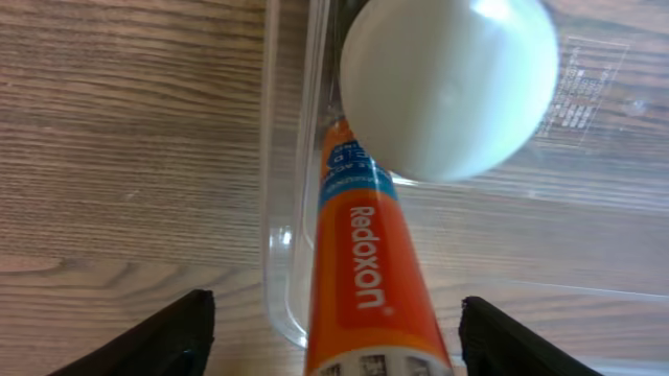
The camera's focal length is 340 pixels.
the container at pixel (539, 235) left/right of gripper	right
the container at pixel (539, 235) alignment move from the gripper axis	right by 12 cm; down by 4 cm
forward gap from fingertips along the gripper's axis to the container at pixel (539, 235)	10 cm
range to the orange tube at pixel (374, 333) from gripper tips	4 cm
